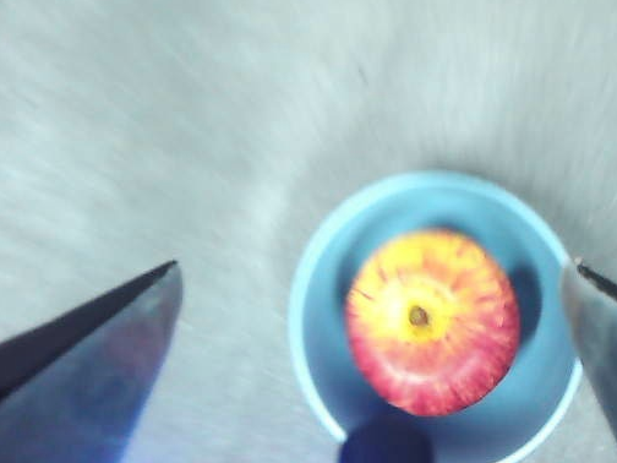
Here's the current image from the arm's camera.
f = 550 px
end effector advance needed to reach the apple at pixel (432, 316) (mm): 69
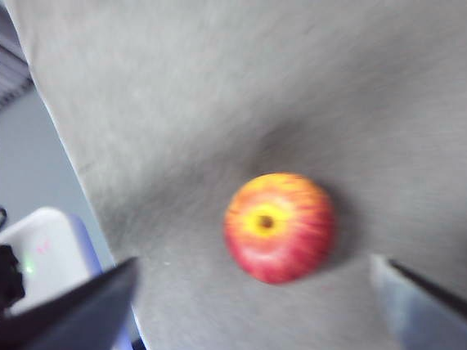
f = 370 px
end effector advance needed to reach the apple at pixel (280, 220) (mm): 95
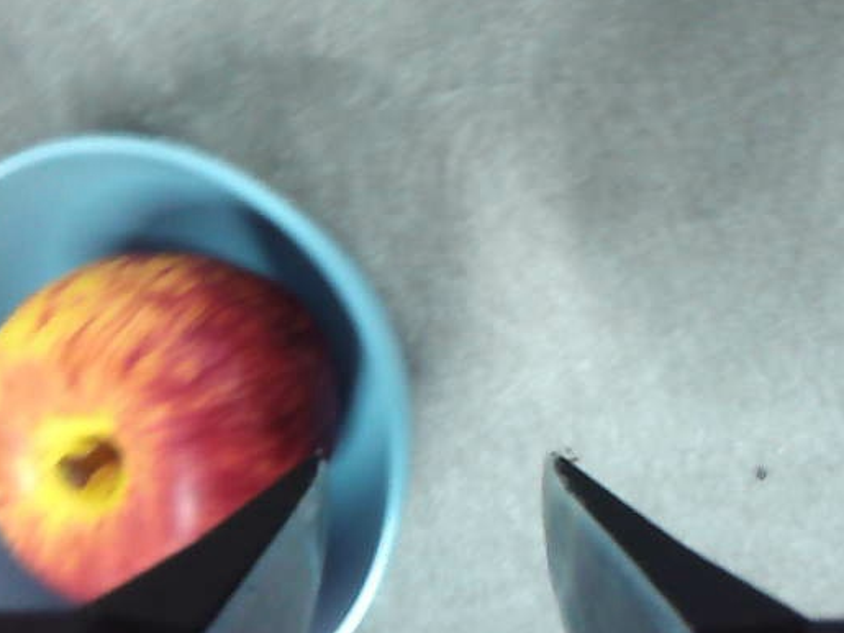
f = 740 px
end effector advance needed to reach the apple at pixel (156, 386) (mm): 11
